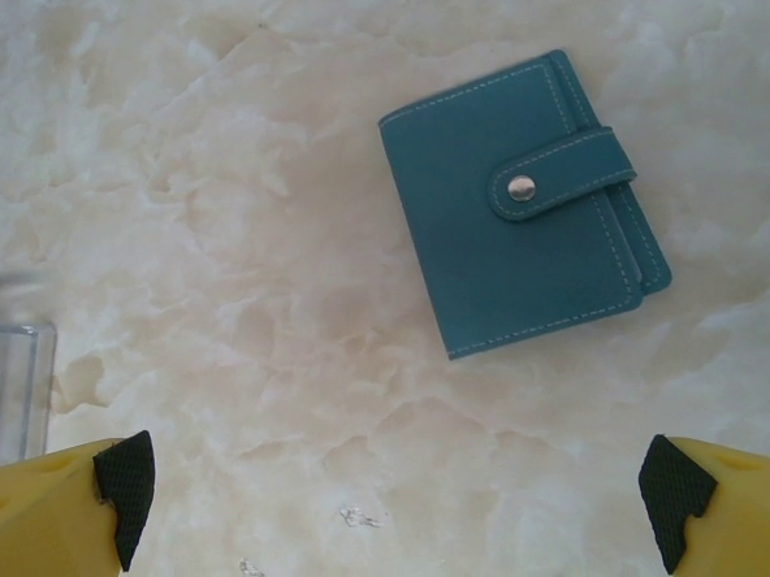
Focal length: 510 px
With the picture turned half a revolution, where would the wallet lie relative to the gripper, right or left? Return JSON.

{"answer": "left"}

From the wrist camera's view, if the gripper slides right, is it moving away from or toward the wallet? Return JSON.

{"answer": "toward"}

